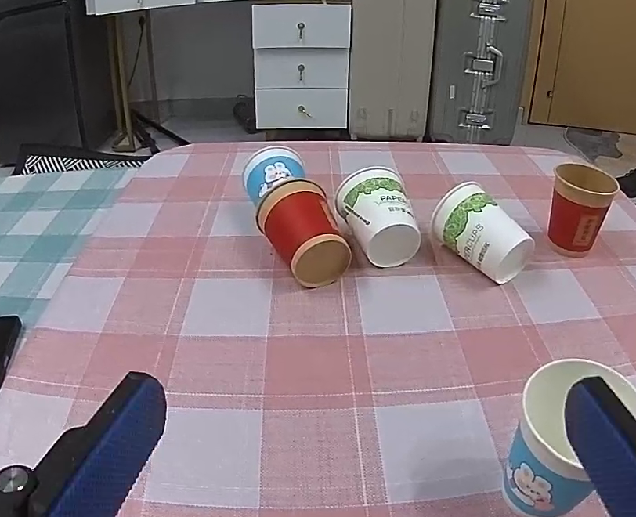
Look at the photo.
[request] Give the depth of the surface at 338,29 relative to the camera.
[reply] 1584 millimeters.
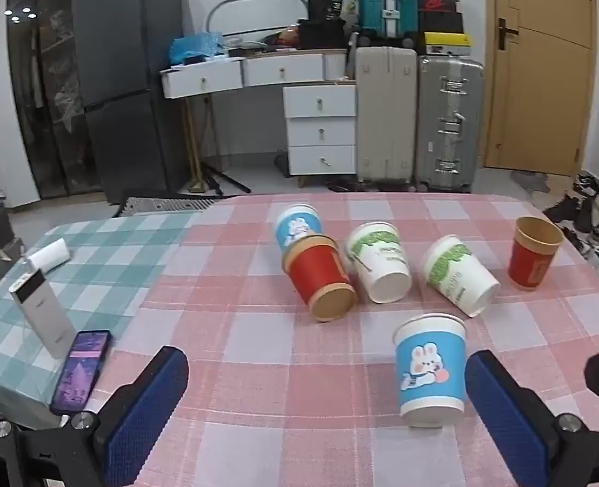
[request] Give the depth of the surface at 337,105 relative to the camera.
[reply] 1557 millimeters.
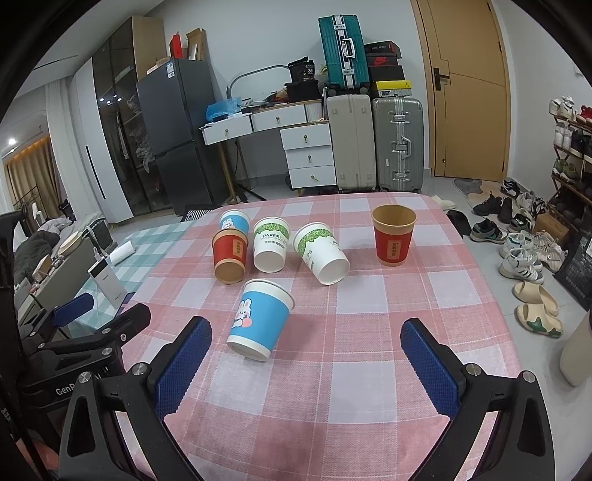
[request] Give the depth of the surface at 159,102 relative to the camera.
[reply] 1444 millimeters.
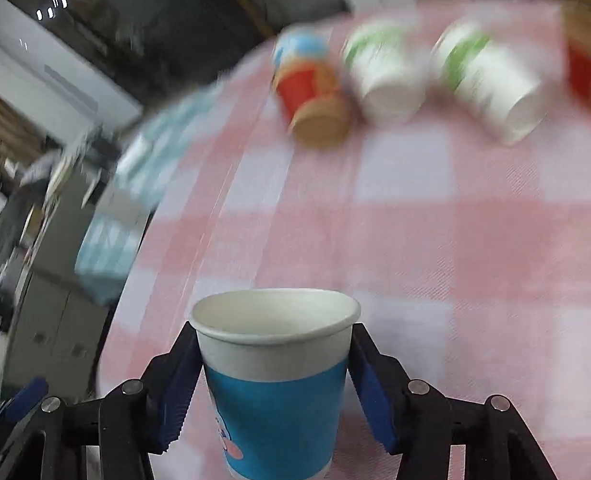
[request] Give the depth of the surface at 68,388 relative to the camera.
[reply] 833 millimeters.
